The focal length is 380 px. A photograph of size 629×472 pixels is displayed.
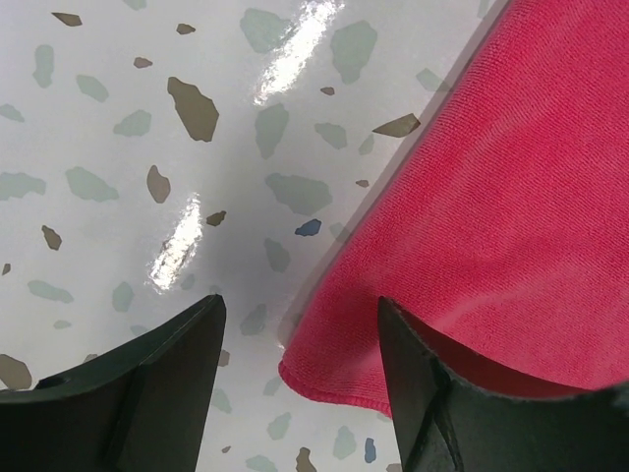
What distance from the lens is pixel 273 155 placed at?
150 millimetres

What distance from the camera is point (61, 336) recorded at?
0.164 meters

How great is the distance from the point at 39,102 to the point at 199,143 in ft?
0.188

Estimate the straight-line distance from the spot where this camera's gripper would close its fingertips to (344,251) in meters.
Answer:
0.028

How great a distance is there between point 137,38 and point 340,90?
7.5 centimetres

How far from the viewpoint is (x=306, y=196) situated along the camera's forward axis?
156 mm

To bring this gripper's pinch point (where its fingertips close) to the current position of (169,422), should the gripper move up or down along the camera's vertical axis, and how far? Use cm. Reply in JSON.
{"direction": "down", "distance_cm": 2.0}

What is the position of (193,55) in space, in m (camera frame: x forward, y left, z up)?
(0.138, 0.046, 0.066)

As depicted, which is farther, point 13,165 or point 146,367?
point 13,165

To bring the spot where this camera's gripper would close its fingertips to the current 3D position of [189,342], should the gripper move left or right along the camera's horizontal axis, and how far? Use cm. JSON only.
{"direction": "left", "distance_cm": 2.8}

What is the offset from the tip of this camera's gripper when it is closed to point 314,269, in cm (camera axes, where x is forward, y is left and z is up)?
(1.8, -0.5, 1.1)

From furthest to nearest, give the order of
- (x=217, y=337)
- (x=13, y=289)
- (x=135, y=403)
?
(x=13, y=289) > (x=217, y=337) > (x=135, y=403)

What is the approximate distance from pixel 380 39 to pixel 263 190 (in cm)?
7.2

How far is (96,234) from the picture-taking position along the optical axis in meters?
0.153

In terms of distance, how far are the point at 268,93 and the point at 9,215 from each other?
112 mm

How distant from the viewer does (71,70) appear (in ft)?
0.444

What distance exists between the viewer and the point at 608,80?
0.490ft

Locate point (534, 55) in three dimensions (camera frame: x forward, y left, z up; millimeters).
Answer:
(143, -81, 69)

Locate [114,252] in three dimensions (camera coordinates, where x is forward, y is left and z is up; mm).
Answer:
(156, 84, -5)

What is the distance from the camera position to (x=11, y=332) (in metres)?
0.161

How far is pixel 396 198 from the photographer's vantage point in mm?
149

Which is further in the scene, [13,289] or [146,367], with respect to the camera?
[13,289]

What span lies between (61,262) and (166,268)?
0.137 feet

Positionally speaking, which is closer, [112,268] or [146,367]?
[146,367]

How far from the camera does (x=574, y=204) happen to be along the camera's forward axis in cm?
16.3

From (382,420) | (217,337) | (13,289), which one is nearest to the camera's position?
(217,337)

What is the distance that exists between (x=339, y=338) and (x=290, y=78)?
10.6 centimetres
